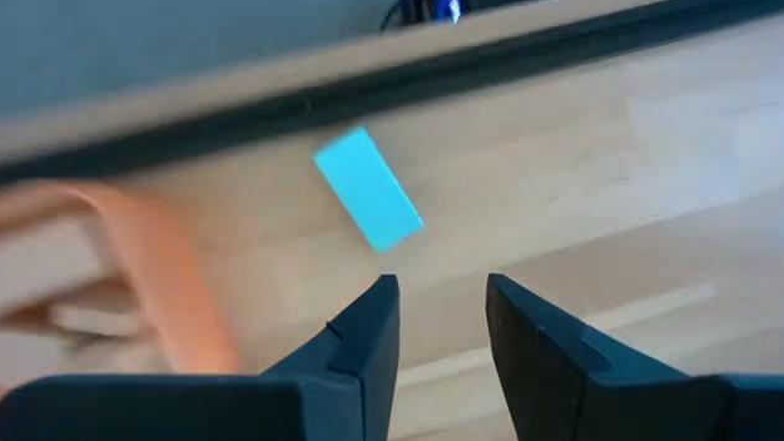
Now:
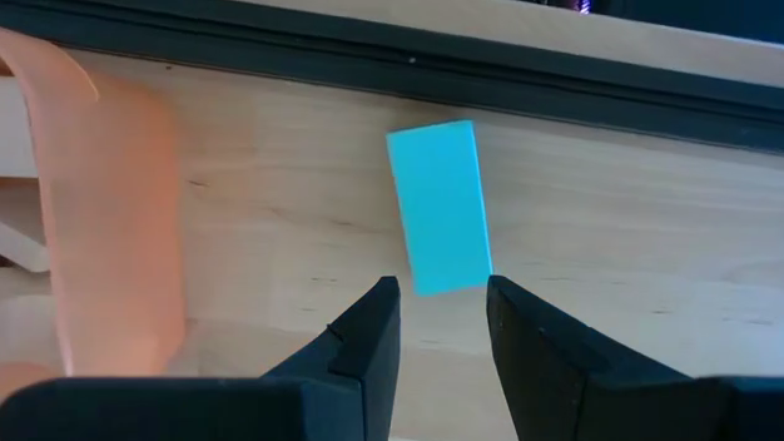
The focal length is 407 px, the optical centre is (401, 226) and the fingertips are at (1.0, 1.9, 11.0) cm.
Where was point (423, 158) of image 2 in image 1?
[342, 163]
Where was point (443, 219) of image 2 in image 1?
[371, 197]
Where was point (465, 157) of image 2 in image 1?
[370, 154]
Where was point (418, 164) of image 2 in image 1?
[340, 168]
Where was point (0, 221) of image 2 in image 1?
[95, 309]
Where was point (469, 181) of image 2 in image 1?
[377, 166]
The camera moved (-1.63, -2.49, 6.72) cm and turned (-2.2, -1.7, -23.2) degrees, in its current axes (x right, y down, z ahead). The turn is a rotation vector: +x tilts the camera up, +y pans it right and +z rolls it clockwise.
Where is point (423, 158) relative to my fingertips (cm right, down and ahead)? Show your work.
In image 1: (342, 163)
Lens distortion: small
With the camera's turn undone = (342, 163) rotated by (2.2, 1.7, 23.2) degrees = (386, 132)
Shift in x = 386 - 423 = -37 px
Pixels from centre = 386 - 401 = -15 px
Depth = (focal length * move right - pixels from centre * move ahead) / shift = (407 * (-1.63) - (-15) * 6.72) / (-37) = (-663.41 - (-100.8)) / (-37) = -562.61 / (-37) = 15.2 cm
Right of the camera = (x - centre x) * depth / focal length = (423 - 401) * 15.2 / 407 = 0.8 cm
Down from the camera = (y - centre y) * depth / focal length = (158 - 226) * 15.2 / 407 = -2.5 cm
Offset = (right, down, depth) - fingertips = (0.8, -2.5, 15.2) - (1.0, 1.9, 11.0) = (-0.2, -4.4, 4.2) cm
Between the fingers? no
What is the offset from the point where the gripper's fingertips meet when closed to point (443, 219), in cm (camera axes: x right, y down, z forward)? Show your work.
In image 1: (371, 197)
Lens distortion: small
With the camera's turn undone = (371, 197) rotated by (2.2, 1.7, 23.2) degrees = (400, 175)
Shift in y = 175 - 219 = -44 px
Pixels from centre = 175 - 226 = -51 px
Depth = (focal length * move down - pixels from centre * move ahead) / shift = (407 * (-2.49) - (-51) * 6.72) / (-44) = (-1013.43 - (-342.72)) / (-44) = -670.71 / (-44) = 15.2 cm
Right of the camera = (x - centre x) * depth / focal length = (443 - 401) * 15.2 / 407 = 1.6 cm
Down from the camera = (y - centre y) * depth / focal length = (219 - 226) * 15.2 / 407 = -0.3 cm
Offset = (right, down, depth) - fingertips = (1.6, -0.3, 15.2) - (1.0, 1.9, 11.0) = (0.6, -2.2, 4.2) cm
Between the fingers? no
